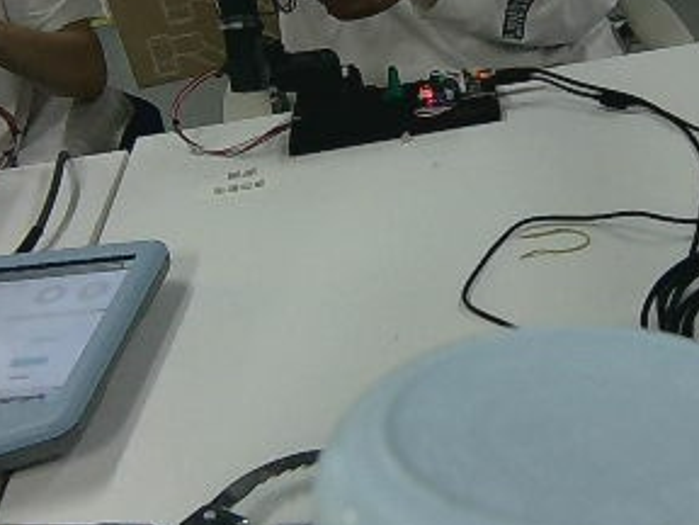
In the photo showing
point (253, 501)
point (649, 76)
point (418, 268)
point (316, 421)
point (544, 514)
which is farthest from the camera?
point (649, 76)

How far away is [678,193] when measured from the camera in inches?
34.03

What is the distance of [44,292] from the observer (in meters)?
0.89

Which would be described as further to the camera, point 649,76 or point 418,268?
point 649,76

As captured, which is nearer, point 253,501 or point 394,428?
point 394,428

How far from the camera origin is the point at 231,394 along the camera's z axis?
791 mm

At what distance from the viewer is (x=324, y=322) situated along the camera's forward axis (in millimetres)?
833

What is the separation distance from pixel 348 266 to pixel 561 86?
29.9cm

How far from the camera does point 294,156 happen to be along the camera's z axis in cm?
103.5

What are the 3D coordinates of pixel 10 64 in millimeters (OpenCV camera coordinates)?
(-390, -231, 1349)

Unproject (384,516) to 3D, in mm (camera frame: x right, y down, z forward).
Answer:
(3, 24, 110)

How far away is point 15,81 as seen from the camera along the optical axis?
1.42 meters

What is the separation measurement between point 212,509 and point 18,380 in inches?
7.75

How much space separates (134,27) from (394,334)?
2255 millimetres

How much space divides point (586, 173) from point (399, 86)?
228 millimetres

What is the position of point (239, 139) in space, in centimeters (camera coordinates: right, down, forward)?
(-10.4, -11.6, 108.2)

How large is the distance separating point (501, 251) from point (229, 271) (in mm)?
218

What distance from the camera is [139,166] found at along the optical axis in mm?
1083

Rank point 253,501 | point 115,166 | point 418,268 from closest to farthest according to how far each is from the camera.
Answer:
point 253,501 → point 418,268 → point 115,166

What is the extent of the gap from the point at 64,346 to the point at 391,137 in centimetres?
35.5

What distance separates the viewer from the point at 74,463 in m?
0.77

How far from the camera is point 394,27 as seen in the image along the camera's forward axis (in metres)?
1.31
